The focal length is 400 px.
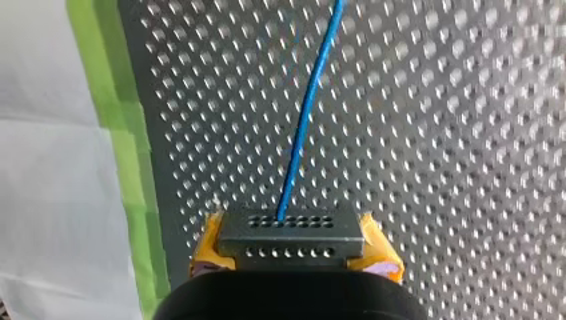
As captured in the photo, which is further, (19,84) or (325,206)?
(19,84)

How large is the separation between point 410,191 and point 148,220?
27.1cm

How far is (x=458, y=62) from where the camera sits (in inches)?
11.75

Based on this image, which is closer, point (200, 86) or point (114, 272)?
point (200, 86)

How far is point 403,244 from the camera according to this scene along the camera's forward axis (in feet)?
1.23

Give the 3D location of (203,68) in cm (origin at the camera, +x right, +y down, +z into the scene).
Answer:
(-7.0, -8.9, 34.7)

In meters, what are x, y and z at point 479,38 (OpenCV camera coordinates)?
(0.139, -0.095, 0.288)

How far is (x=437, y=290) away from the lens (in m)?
0.38

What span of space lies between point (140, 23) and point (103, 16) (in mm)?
35

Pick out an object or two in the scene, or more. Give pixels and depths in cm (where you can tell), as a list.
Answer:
- dark connector (291, 234): 11.2 cm
- blue cable (303, 120)
- perforated tabletop (453, 134): 32.2 cm

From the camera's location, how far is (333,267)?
0.372 feet

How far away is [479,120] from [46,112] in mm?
405

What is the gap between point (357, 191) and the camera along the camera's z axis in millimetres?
361

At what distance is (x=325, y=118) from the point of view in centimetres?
34.0

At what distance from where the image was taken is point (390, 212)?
1.187ft

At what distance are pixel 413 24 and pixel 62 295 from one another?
0.54 m

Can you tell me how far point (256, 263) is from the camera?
0.11 m

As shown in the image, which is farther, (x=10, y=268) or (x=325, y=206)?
(x=10, y=268)
